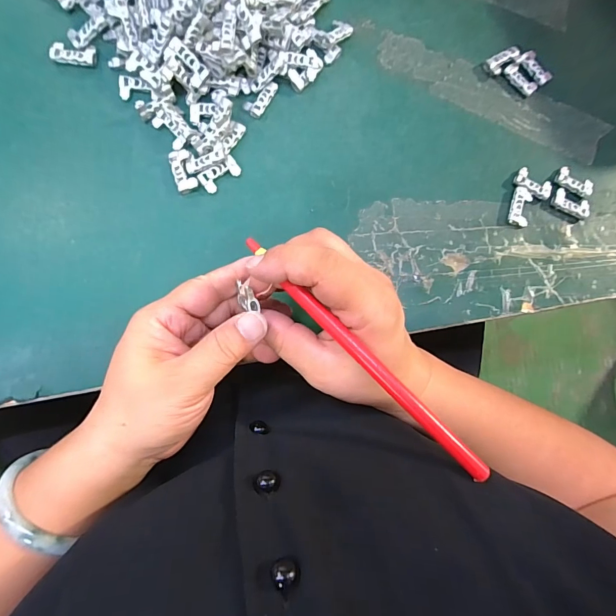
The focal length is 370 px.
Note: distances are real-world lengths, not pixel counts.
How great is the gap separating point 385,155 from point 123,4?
0.221 meters

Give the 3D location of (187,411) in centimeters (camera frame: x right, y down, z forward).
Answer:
(-6.1, 5.3, 18.8)

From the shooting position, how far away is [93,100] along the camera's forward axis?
0.940ft

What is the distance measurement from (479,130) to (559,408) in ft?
3.448

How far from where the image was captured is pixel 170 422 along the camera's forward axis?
0.185 meters

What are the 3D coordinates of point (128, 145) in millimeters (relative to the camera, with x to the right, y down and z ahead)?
(-133, -120, 283)

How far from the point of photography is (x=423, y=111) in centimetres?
30.9

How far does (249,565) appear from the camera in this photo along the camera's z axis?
137 mm

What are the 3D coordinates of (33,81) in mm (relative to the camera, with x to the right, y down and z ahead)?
(-202, -166, 284)

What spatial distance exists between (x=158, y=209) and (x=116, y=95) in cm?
9.4

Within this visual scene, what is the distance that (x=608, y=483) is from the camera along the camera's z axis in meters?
0.241

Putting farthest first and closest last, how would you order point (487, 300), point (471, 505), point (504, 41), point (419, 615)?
point (504, 41), point (487, 300), point (471, 505), point (419, 615)

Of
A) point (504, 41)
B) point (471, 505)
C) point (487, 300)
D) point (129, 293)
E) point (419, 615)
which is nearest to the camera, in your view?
point (419, 615)

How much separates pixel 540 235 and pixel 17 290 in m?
0.394

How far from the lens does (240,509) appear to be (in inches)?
6.34

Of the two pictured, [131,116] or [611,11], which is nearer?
[131,116]

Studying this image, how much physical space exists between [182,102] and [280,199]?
0.103 metres

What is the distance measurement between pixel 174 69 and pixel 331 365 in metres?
0.237

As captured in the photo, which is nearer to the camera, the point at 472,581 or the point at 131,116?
the point at 472,581

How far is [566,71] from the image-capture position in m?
0.325

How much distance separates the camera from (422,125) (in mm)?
308

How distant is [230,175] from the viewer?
0.286 m
